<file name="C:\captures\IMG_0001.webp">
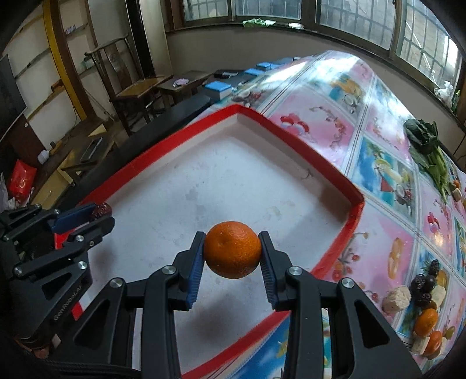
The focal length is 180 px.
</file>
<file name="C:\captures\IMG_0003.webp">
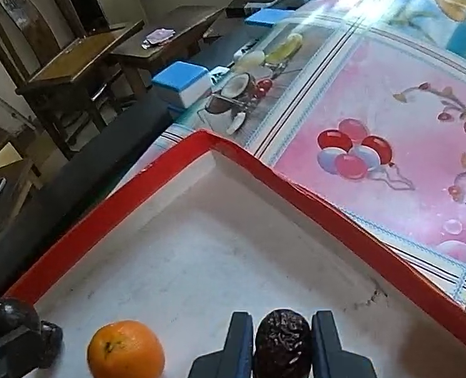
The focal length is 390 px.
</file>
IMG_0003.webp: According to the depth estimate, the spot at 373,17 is 261 millimeters from the camera.
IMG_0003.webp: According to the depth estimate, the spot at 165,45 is 1138 millimeters from the camera.
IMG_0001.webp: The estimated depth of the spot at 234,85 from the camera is 331 millimeters.
